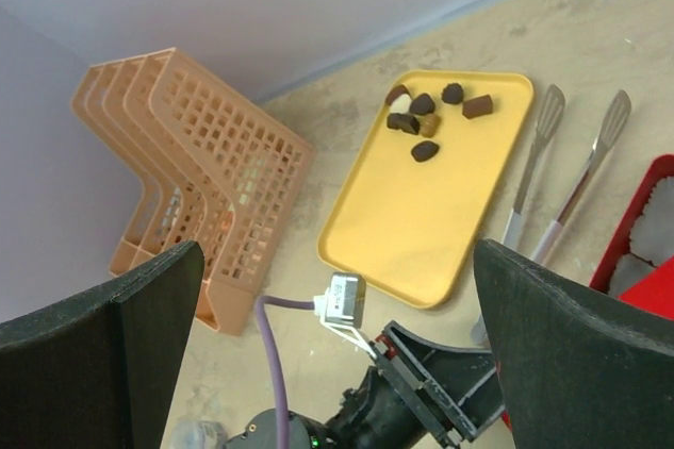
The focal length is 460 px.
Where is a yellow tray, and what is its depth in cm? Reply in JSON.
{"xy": [404, 220], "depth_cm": 59.0}
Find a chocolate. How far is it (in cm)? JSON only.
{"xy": [478, 105], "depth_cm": 56.7}
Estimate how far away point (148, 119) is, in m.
0.64
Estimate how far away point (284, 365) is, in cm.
62.0
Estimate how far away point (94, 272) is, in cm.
85.4
